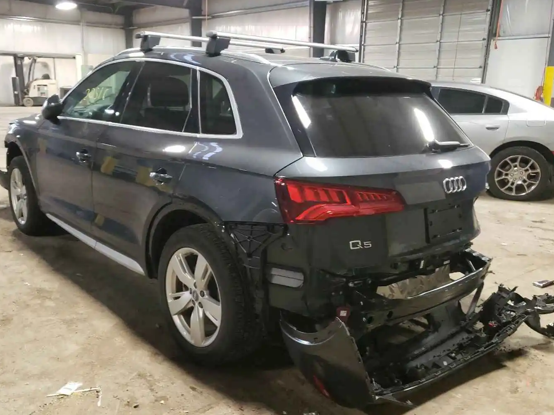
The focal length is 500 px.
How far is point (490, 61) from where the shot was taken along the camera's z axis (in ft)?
38.3

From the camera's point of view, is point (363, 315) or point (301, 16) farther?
point (301, 16)

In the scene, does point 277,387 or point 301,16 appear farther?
point 301,16

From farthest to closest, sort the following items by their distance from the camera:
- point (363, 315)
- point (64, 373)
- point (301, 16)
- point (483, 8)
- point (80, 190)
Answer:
point (301, 16), point (483, 8), point (80, 190), point (64, 373), point (363, 315)

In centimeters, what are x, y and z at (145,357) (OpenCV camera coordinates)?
(-73, 83, 274)

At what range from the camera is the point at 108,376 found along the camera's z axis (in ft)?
8.36

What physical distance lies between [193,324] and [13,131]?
9.55 feet

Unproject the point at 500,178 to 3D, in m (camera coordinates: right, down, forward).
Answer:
(2.99, -0.39, 6.84)

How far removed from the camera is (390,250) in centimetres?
220

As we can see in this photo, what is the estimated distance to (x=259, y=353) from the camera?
2828 mm

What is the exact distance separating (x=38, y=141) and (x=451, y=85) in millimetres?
5320

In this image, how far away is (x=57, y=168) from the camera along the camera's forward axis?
12.2 feet

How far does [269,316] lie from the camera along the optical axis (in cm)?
230

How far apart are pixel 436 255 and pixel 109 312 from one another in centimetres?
209

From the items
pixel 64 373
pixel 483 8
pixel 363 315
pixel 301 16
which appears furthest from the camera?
pixel 301 16

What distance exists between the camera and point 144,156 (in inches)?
110

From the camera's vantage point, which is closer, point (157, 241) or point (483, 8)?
point (157, 241)

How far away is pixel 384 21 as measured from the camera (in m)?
13.3

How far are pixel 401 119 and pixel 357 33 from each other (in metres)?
12.9

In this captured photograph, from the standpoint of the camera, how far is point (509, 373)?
108 inches

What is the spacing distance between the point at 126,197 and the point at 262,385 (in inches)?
52.9

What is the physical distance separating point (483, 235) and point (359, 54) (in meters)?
10.2

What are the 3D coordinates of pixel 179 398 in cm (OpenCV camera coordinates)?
(-47, 92, 239)
